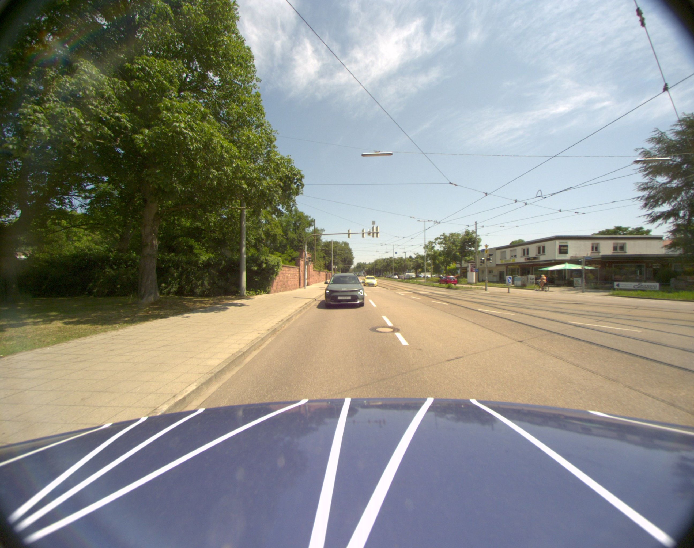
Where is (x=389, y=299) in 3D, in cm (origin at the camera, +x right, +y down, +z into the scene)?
(259, 142, 1541)

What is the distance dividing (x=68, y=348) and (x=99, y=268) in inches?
565

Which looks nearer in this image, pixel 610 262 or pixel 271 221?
pixel 271 221

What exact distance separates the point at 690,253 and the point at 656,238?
12.9 metres

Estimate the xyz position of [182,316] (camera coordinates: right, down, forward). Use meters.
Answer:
(-5.70, 1.38, 8.39)

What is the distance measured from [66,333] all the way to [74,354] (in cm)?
237

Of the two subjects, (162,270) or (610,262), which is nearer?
(162,270)

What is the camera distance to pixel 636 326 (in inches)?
304

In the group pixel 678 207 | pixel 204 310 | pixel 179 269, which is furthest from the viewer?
pixel 678 207

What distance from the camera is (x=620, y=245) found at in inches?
1353

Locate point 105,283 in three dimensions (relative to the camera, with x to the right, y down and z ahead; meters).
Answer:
(-13.17, 0.36, 13.24)

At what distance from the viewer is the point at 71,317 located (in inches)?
312

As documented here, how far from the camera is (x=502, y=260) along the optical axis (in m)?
45.7

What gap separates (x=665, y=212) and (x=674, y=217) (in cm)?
233

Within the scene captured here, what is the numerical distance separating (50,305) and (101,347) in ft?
33.1

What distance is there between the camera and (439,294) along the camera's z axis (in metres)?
20.3

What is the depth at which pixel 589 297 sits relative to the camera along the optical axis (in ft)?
59.8

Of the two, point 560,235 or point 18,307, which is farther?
point 560,235

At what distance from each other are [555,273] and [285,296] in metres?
45.7

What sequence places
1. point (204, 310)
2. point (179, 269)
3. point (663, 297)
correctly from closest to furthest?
point (204, 310) → point (179, 269) → point (663, 297)

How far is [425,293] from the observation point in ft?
66.5

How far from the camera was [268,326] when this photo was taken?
7.31 meters

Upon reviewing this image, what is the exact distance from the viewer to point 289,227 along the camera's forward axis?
227 feet
